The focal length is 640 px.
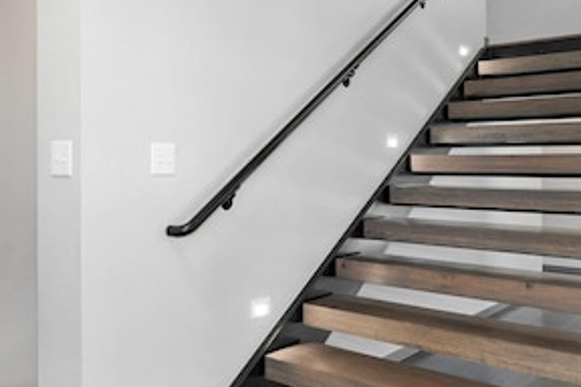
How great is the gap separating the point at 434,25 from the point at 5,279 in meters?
3.18

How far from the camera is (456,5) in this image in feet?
15.2

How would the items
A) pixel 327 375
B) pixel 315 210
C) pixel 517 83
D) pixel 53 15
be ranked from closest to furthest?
pixel 53 15
pixel 327 375
pixel 315 210
pixel 517 83

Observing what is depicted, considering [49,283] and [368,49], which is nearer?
[49,283]

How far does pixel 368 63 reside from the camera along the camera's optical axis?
358 cm

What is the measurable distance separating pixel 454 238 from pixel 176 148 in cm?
155

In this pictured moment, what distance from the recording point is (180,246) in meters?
2.42

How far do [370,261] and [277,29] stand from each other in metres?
1.22

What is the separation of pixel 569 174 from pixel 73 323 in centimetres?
256

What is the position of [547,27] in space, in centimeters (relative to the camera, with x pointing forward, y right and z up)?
(614, 229, 152)

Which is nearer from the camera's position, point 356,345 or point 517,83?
point 356,345

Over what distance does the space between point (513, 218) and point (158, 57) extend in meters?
3.47

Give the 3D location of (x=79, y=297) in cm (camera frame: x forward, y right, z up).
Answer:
(210, -72, -35)

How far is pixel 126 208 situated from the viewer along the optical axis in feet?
7.28

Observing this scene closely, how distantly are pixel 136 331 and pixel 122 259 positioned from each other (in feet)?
0.91

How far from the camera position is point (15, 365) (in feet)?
12.3

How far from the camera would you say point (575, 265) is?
20.8ft

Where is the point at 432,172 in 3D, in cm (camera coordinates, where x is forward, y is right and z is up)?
(390, 81, 13)

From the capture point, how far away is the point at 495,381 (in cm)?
327

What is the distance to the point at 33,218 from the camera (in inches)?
153

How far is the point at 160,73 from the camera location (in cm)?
233

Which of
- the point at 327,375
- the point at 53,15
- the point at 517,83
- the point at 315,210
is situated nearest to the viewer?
the point at 53,15

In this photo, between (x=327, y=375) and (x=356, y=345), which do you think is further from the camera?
(x=356, y=345)
